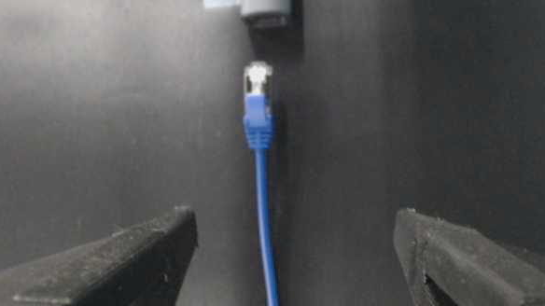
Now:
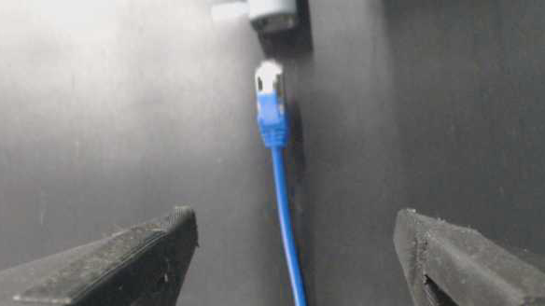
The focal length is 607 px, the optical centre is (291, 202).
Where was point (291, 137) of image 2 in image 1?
[276, 140]
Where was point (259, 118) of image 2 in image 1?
[246, 119]
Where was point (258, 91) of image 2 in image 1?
[247, 92]
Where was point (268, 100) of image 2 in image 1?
[256, 102]
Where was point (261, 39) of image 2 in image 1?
[252, 34]
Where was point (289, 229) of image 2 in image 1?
[268, 231]
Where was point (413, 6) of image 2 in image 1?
[406, 14]
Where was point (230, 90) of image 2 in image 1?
[216, 84]
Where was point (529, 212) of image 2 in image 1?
[498, 229]
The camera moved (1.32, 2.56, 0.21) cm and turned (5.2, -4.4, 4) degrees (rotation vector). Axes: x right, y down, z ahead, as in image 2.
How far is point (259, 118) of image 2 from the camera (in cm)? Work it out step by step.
In image 1: (246, 119)
Lens distortion: small
Without the rotation = (246, 119) rotated by (-5.2, 4.4, -4) degrees = (289, 176)
Shift in y = 176 - 118 = 58 px
Pixels from centre = 176 - 202 = -26 px
Depth = (focal length * move down - pixels from centre * move ahead) / shift = (607 * 2.56 - (-26) * 0.21) / 58 = (1553.92 - (-5.46)) / 58 = 1559.38 / 58 = 26.9 cm
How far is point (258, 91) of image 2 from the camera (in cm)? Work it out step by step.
In image 1: (247, 92)
Lens distortion: small
Without the rotation = (247, 92) rotated by (-5.2, 4.4, -4) degrees = (288, 150)
Shift in y = 150 - 91 = 59 px
Pixels from centre = 150 - 202 = -52 px
Depth = (focal length * move down - pixels from centre * move ahead) / shift = (607 * 2.56 - (-52) * 0.21) / 59 = (1553.92 - (-10.92)) / 59 = 1564.84 / 59 = 26.5 cm
